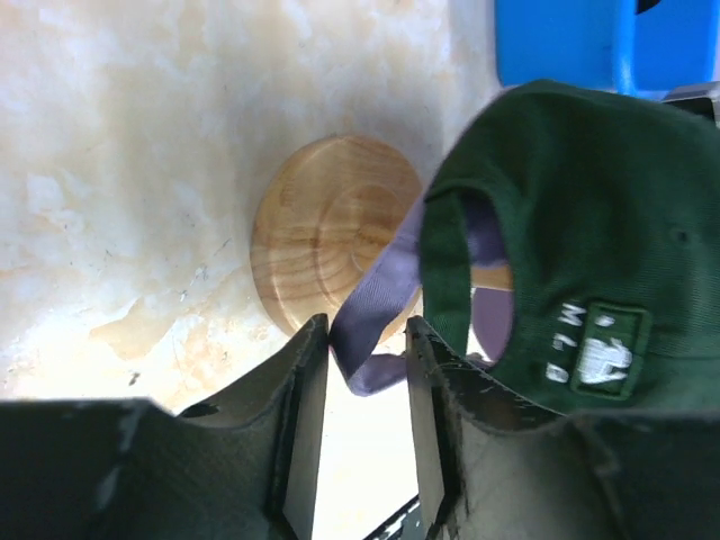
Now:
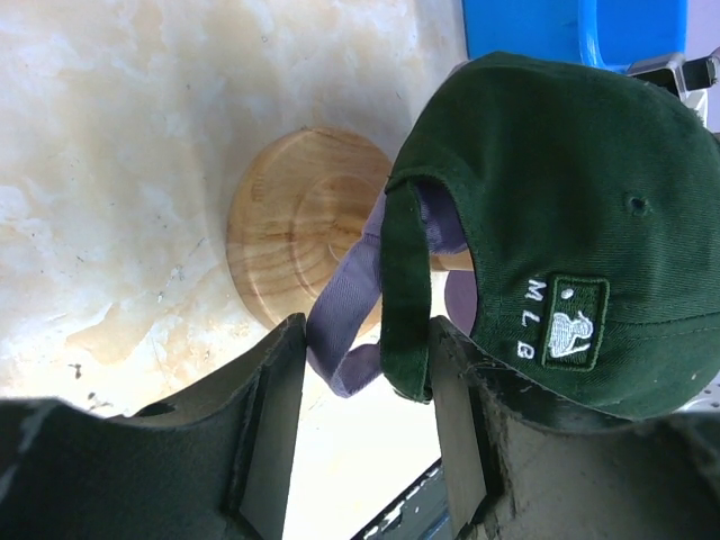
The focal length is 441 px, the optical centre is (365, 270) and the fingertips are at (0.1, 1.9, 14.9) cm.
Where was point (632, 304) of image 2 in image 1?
[671, 337]
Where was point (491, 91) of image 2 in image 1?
[537, 115]
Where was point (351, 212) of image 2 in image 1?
[376, 222]
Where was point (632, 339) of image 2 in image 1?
[670, 372]
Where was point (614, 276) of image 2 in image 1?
[654, 307]
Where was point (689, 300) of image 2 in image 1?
out of view
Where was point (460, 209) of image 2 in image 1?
[504, 227]
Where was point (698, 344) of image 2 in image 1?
out of view
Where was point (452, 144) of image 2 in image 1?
[498, 162]
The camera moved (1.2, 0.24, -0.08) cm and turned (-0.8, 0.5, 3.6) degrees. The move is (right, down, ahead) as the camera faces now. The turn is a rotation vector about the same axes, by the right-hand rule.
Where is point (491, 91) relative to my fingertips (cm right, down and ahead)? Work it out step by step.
In image 1: (537, 115)
Lens distortion: small
Without the rotation = (537, 115) rotated by (0.8, -0.5, -3.6) degrees = (523, 98)
Parallax in x = 523 - 491 = 32 px
Pixels from centre = 523 - 365 = 158 px
Depth = (focal length * move right - pixels from centre * move ahead) / parallax = (441 * 1.2 - 158 * (-0.08)) / 32 = (529.2 - (-12.64)) / 32 = 541.84 / 32 = 16.9 cm
Right of the camera = (x - centre x) * depth / focal length = (491 - 365) * 16.9 / 441 = 4.8 cm
Down from the camera = (y - centre y) * depth / focal length = (91 - 270) * 16.9 / 441 = -6.9 cm
From the fingertips = (right, down, depth) - fingertips = (4.8, -6.9, 16.9) - (0.1, 1.9, 14.9) = (4.7, -8.8, 2.0) cm
Would the fingertips close on that exact spot? no
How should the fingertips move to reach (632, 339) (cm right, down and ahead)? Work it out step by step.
In image 1: (670, 372)
Lens distortion: small
Without the rotation = (670, 372) rotated by (0.8, -0.5, -3.6) degrees = (669, 346)
Parallax in x = 669 - 632 = 37 px
Pixels from centre = 669 - 365 = 304 px
Depth = (focal length * move right - pixels from centre * move ahead) / parallax = (441 * 1.2 - 304 * (-0.08)) / 37 = (529.2 - (-24.32)) / 37 = 553.52 / 37 = 15.0 cm
Right of the camera = (x - centre x) * depth / focal length = (632 - 365) * 15.0 / 441 = 9.1 cm
Down from the camera = (y - centre y) * depth / focal length = (339 - 270) * 15.0 / 441 = 2.3 cm
From the fingertips = (right, down, depth) - fingertips = (9.1, 2.3, 15.0) - (0.1, 1.9, 14.9) = (9.0, 0.4, 0.1) cm
Would the fingertips close on that exact spot? no
